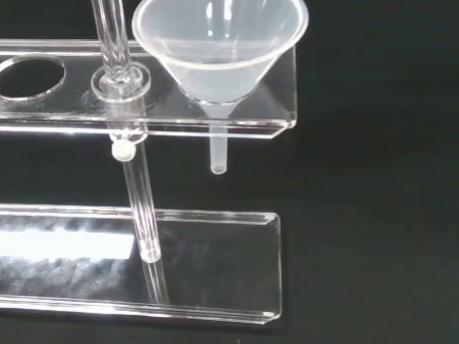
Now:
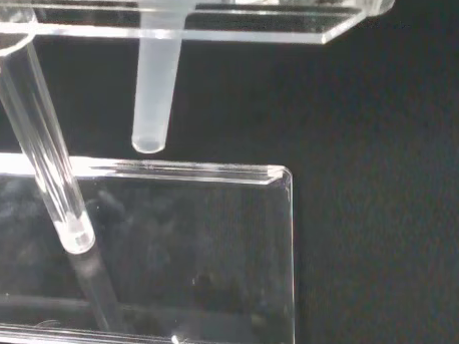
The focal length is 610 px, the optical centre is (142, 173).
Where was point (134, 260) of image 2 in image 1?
[185, 266]
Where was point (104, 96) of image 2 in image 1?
[163, 171]
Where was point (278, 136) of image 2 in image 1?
[273, 195]
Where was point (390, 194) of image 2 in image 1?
[341, 228]
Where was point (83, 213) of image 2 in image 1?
[155, 238]
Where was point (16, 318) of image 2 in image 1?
[115, 299]
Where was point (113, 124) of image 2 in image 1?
[169, 188]
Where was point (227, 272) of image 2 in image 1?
[242, 272]
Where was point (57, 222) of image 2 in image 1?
[142, 238]
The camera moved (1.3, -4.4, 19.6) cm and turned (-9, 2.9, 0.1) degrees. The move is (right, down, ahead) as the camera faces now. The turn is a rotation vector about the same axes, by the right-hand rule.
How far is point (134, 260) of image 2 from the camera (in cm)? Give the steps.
Match in image 1: (185, 266)
Lens distortion: small
With the camera's turn undone = (185, 266) rotated by (9, -2.9, -0.1) degrees = (154, 169)
Disparity in y = 169 - 260 = -91 px
Pixels from centre = 169 - 173 = -4 px
Depth = (focal length * move down - pixels from centre * move ahead) / disparity = (610 * (-4.4) - (-4) * 19.6) / (-91) = (-2684 - (-78.4)) / (-91) = -2605.6 / (-91) = 28.6 cm
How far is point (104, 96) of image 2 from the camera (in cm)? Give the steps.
Match in image 1: (163, 171)
Lens distortion: small
With the camera's turn undone = (163, 171) rotated by (9, -2.9, -0.1) degrees = (132, 74)
Disparity in x = 132 - 104 = 28 px
Pixels from centre = 132 - 142 = -10 px
Depth = (focal length * move right - pixels from centre * move ahead) / disparity = (610 * 1.3 - (-10) * 19.6) / 28 = (793 - (-196)) / 28 = 989 / 28 = 35.3 cm
